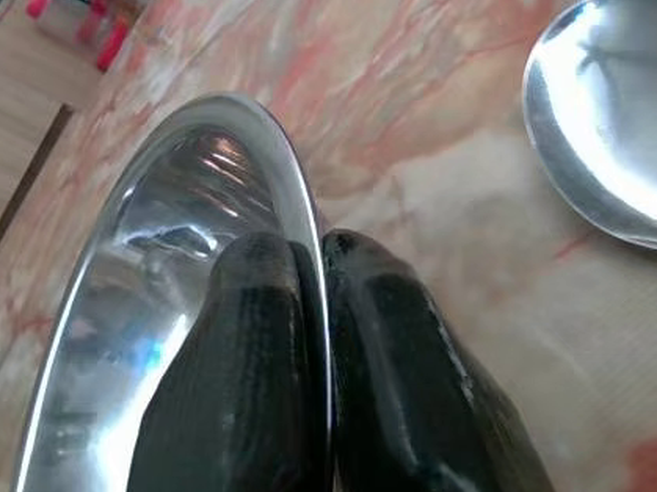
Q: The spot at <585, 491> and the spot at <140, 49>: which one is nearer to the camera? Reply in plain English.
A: The spot at <585, 491>.
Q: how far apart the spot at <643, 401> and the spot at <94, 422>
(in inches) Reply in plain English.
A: About 6.5 in.
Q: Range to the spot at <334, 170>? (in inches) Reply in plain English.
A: Around 8.6 in.
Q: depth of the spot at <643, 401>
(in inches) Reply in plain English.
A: 4.3 in.
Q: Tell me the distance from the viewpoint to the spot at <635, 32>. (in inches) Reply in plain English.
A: Close to 4.6 in.
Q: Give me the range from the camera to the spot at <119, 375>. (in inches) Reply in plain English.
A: Depth: 8.1 in.
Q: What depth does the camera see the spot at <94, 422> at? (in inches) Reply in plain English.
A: About 8.1 in from the camera.
